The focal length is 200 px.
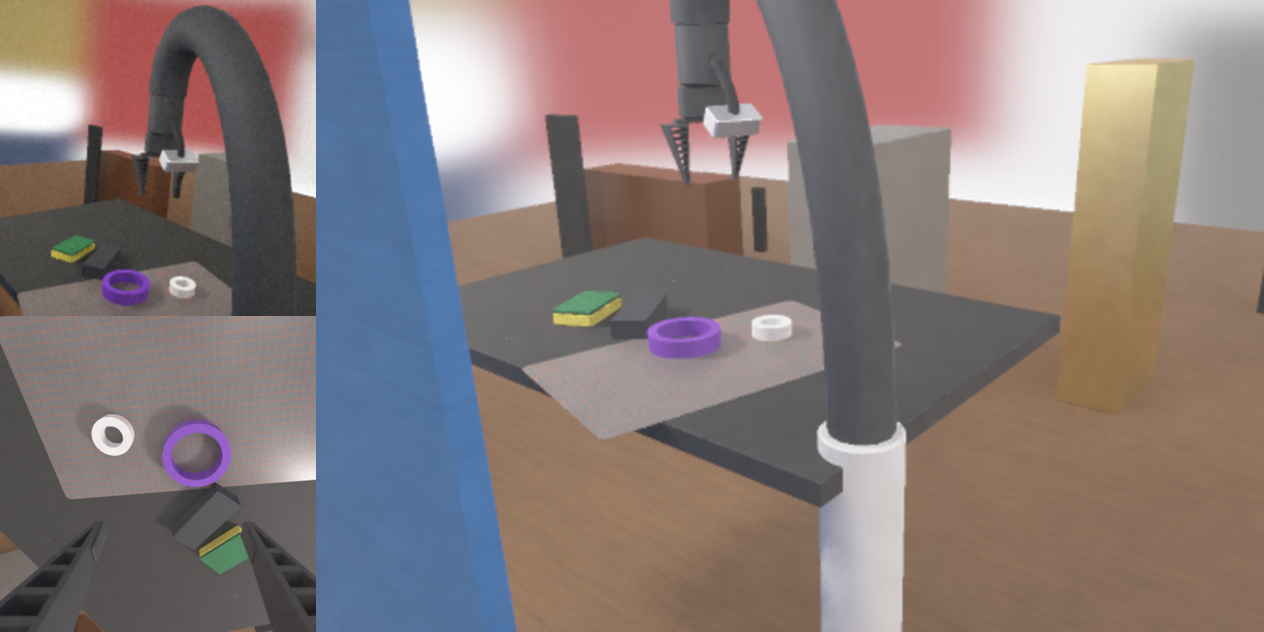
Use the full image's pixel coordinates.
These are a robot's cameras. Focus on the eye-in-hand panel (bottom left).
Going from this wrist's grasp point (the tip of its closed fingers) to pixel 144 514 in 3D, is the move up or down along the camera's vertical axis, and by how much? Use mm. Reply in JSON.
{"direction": "down", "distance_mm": 51}

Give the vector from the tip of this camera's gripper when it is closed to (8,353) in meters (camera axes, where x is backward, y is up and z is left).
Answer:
(-0.189, 0.178, 0.196)

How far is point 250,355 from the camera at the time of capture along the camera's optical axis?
0.250 m

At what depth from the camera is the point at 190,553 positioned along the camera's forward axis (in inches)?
16.77

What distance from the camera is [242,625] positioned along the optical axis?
54.5 centimetres

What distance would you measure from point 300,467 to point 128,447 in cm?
27.7

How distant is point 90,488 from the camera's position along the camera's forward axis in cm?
36.8

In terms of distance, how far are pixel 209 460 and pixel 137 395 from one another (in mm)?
145

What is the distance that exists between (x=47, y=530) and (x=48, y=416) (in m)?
0.230

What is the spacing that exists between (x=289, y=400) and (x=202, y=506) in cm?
20.2

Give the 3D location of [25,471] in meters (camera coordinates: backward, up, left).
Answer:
(-0.363, 0.004, 0.219)

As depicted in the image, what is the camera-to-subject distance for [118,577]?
1.575 feet

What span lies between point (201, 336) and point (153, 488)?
23.2 centimetres

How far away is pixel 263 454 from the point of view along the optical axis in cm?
30.9

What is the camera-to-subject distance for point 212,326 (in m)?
0.241

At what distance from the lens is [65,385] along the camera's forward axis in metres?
0.291

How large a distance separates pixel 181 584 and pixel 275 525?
0.844ft

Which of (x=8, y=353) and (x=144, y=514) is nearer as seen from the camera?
(x=8, y=353)

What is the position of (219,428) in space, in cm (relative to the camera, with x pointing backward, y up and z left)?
(-29.7, 6.8, -9.3)

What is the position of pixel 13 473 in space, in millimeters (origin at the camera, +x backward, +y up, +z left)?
(-366, 1, 239)

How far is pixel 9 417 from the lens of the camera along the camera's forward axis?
1.053ft
